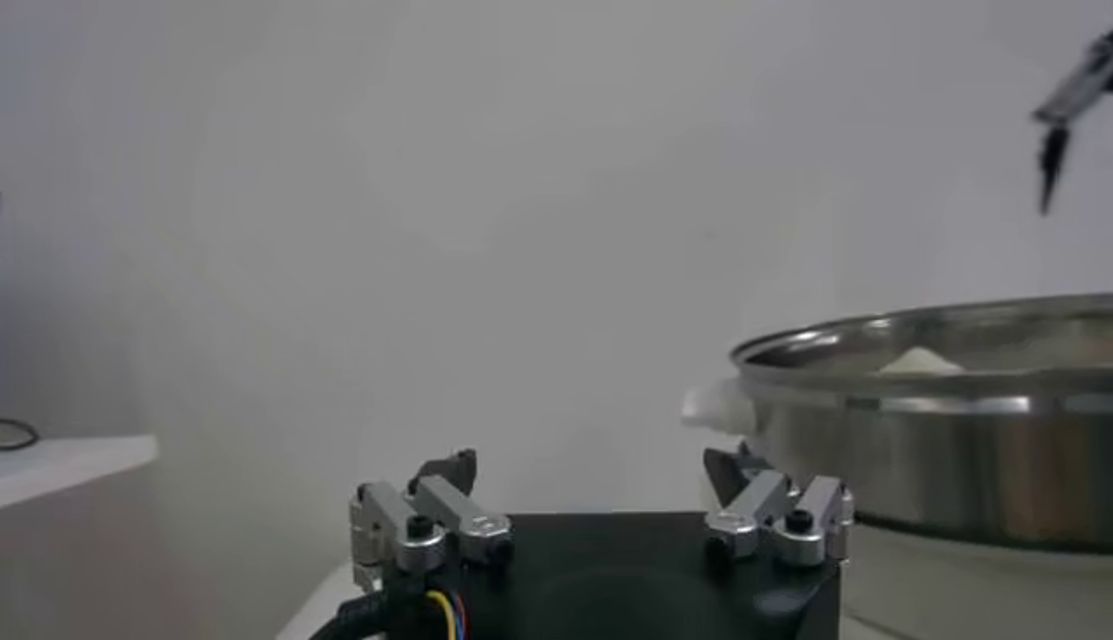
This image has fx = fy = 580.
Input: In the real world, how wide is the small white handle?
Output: 43 millimeters
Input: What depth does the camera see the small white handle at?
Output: 348 millimeters
